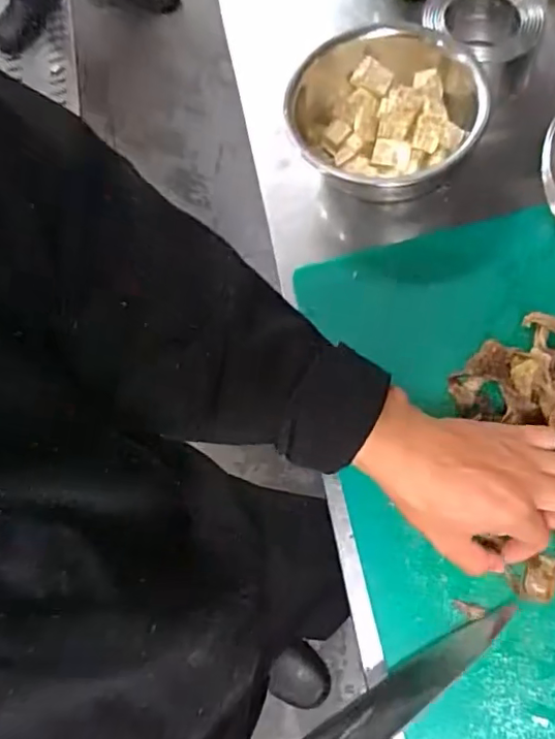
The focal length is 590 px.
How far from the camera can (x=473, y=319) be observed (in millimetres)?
476

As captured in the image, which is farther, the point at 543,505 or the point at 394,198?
the point at 394,198

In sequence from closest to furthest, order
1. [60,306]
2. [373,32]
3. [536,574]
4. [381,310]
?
[60,306] → [536,574] → [381,310] → [373,32]

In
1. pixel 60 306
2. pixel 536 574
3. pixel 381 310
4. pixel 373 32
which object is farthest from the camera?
pixel 373 32

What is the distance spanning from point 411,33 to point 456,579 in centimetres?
49.3

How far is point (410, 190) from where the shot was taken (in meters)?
0.553

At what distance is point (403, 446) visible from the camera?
35.1 cm

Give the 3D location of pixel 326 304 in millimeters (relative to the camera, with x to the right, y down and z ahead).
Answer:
(48, -54, 525)

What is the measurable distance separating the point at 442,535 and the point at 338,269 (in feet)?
0.839

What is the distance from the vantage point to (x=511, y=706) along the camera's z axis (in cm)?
35.8

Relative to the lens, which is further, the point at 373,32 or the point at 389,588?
the point at 373,32

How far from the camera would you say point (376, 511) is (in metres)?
0.440

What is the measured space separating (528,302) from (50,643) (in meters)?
0.395

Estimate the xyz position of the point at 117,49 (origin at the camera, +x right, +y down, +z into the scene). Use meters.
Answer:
(-0.470, -1.000, 2.077)

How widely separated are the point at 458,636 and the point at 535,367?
20.2cm

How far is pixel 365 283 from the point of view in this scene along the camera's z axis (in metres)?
0.515

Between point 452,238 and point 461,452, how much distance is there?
0.216m

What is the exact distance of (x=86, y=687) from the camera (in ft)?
0.944

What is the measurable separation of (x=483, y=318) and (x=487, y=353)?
53 mm

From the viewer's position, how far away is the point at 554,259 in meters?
0.460

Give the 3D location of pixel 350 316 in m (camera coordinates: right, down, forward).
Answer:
(0.069, -0.044, 0.518)

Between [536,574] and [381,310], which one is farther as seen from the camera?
[381,310]

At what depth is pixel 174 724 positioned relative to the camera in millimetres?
361
